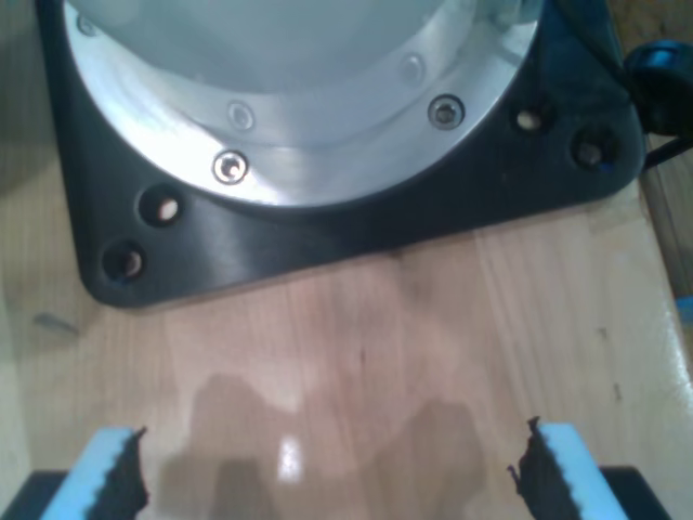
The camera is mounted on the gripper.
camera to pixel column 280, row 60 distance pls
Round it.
About 10 cm.
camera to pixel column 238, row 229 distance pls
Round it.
About 17 cm.
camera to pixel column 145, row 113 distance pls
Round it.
About 16 cm.
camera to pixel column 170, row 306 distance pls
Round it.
About 17 cm.
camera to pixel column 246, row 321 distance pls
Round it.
About 17 cm.
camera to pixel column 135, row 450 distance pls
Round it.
About 13 cm.
